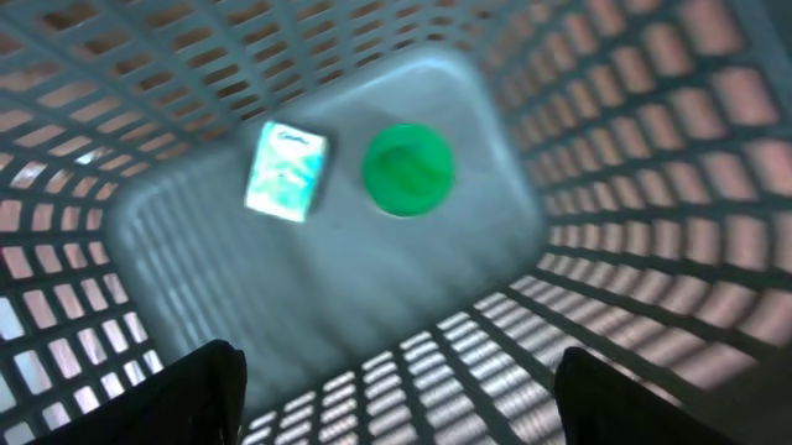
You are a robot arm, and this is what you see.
Input: Suppose the teal packet at (292, 148) was the goal and the gripper had been traveling to the left as the camera sees it. Has it stopped short or overshot?
Output: Stopped short.
Input: For someone behind the camera facing the same way, is the basket at (600, 245) on their left-hand side?
Output: No.
